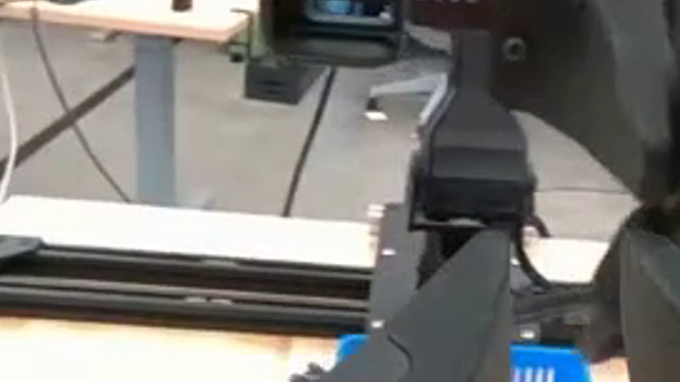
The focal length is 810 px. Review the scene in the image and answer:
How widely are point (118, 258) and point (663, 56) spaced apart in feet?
1.95

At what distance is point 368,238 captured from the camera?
2.435ft

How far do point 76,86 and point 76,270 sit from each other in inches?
113.18

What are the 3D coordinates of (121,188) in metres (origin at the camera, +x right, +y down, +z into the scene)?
(-0.653, -0.014, 2.671)

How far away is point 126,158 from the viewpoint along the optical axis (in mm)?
2862

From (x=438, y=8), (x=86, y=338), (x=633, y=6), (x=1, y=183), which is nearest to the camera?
(x=633, y=6)

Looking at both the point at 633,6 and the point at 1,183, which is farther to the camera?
the point at 1,183

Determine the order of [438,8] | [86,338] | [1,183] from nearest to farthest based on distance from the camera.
1. [438,8]
2. [86,338]
3. [1,183]

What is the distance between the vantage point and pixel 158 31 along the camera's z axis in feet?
5.72

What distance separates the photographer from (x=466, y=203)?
1.825 feet

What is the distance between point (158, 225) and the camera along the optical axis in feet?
2.46

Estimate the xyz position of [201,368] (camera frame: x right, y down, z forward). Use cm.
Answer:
(-8.9, 11.8, 58.0)

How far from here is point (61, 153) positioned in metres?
2.92

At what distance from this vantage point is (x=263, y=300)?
630 millimetres

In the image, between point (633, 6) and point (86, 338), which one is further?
point (86, 338)

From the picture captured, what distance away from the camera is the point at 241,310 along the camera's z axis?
61.6 cm

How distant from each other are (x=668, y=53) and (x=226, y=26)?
168.4 centimetres

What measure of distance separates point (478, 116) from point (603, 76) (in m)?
0.40

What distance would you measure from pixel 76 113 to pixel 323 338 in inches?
107.41

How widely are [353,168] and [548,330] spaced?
2.32 meters

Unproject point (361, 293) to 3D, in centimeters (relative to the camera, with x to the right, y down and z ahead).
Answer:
(2.0, 7.9, 65.0)

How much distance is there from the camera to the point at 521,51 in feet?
0.57
